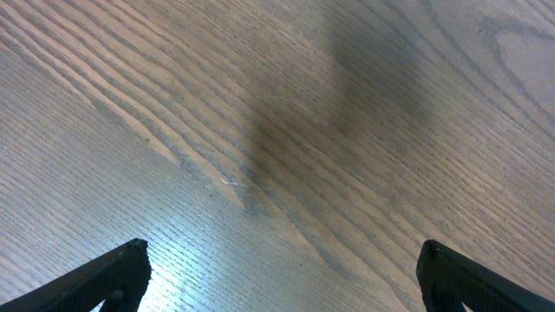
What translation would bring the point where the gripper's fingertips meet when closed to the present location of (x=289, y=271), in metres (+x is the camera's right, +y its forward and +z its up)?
(0.008, 0.121, -0.055)

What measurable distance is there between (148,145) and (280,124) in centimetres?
10.5

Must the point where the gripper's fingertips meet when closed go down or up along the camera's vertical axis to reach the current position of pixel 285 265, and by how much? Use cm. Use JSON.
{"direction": "down", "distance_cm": 5.0}

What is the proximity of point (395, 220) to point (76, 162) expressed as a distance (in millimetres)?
253

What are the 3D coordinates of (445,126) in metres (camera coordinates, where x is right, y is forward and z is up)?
(0.144, 0.243, 0.026)

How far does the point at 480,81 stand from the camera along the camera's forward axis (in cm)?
25.1

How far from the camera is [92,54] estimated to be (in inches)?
8.74

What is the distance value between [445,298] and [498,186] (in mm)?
214

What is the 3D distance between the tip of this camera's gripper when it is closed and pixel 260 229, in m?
0.13

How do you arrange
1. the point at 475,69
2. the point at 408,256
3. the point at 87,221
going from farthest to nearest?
the point at 475,69 → the point at 408,256 → the point at 87,221

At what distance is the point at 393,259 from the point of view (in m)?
0.23

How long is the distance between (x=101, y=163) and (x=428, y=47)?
29.1 cm

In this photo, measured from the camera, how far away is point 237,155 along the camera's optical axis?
0.22m

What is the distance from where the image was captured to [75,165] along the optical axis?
211 millimetres

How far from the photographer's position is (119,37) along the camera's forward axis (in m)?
0.23

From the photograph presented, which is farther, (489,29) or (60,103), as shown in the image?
(489,29)

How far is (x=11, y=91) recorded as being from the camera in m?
0.21

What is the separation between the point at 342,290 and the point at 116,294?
0.18 m

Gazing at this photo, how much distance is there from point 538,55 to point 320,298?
11.62 inches

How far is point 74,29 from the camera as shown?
22.3 centimetres

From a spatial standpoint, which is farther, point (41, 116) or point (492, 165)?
point (492, 165)

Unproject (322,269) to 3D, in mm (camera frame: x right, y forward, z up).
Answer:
(33, 219, -89)

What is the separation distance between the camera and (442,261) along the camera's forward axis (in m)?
0.08

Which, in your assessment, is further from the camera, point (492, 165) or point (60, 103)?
point (492, 165)

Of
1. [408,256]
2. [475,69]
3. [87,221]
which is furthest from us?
[475,69]

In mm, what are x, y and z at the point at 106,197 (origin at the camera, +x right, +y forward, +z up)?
(-131, 210, -31)

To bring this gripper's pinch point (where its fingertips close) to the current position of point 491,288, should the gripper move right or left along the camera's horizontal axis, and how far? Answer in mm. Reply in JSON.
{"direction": "right", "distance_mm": 49}
